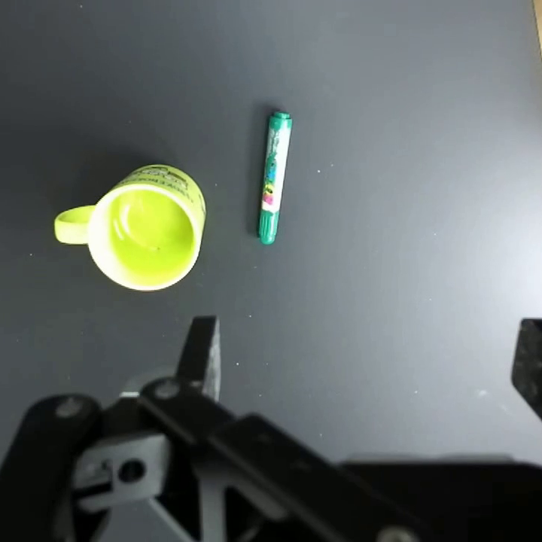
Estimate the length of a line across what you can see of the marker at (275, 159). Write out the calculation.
True span: about 11.9 cm
Endpoints: (267, 243), (281, 112)
Apparent span = sqrt((281 - 267)^2 + (243 - 112)^2) = 132 px
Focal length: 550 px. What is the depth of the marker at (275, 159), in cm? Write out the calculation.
Distance = focal length * true span / apparent span = 550 * 11.9 / 132 = 49.6 cm
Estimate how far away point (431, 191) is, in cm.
52.0
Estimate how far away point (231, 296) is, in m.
0.550
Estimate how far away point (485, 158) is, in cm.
51.0
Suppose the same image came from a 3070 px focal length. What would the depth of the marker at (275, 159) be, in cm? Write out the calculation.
Distance = focal length * true span / apparent span = 3070 * 11.9 / 132 = 276.8 cm
